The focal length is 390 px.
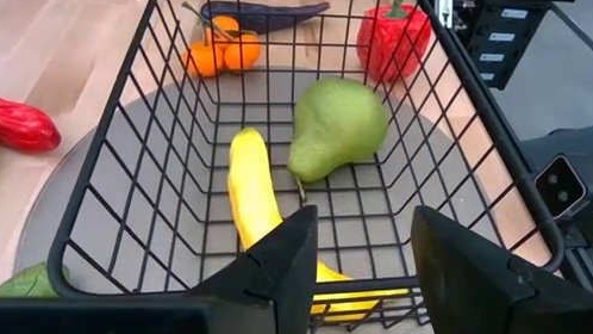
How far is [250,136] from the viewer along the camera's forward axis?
33.4 centimetres

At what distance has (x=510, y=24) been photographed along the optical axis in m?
0.622

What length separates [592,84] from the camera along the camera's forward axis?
1.664 meters

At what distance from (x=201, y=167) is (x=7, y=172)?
0.162 m

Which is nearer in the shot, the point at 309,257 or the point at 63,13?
the point at 309,257

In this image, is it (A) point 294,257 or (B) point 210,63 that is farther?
(B) point 210,63

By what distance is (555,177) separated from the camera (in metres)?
0.313

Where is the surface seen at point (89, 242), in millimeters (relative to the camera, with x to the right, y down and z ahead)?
(-160, 59, 314)

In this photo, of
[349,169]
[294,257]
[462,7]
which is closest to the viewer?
[294,257]

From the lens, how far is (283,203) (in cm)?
34.2

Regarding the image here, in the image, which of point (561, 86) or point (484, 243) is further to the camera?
point (561, 86)

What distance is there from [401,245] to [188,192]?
189 millimetres

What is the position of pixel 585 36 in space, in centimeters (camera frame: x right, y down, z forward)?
(153.7, -69.5, 190.7)

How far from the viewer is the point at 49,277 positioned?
16.4 cm

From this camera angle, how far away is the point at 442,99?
1.448ft

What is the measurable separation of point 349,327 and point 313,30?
397 mm

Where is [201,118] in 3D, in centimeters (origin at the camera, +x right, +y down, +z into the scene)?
(-9.7, -5.0, 40.8)

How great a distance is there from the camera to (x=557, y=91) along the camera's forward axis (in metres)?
1.604

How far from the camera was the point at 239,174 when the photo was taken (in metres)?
0.308

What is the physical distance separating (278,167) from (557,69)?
1.906m

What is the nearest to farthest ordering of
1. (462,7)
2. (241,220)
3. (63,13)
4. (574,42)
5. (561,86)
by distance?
(241,220) → (63,13) → (462,7) → (561,86) → (574,42)

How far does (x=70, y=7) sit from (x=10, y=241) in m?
0.360

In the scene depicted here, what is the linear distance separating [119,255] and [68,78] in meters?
0.235
